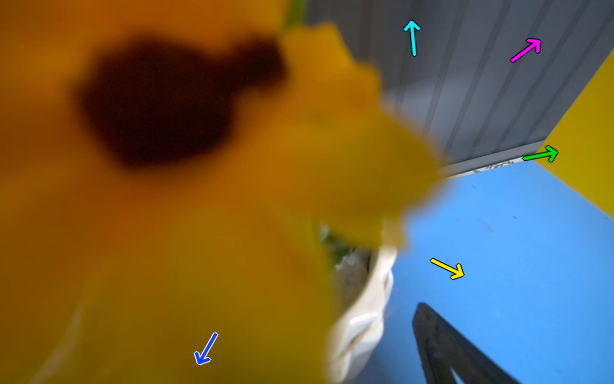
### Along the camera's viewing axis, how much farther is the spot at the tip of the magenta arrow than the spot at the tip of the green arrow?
9.2 cm

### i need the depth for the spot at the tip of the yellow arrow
13.5 cm

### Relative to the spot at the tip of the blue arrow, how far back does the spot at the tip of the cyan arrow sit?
16.8 cm

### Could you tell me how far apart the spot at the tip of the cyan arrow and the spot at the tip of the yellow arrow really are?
24.3 cm

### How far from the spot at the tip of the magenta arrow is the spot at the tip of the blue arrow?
44.3 cm

